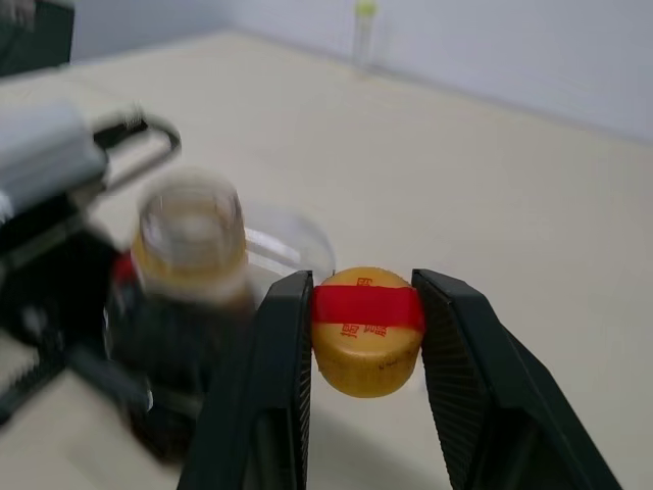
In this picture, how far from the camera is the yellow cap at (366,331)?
~8.4 centimetres
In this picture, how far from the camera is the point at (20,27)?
~84.2 centimetres
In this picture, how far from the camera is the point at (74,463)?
~19.1 centimetres
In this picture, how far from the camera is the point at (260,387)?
~6.0 centimetres
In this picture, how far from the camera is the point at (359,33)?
~67.1 centimetres
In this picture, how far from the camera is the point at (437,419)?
~8.1 centimetres
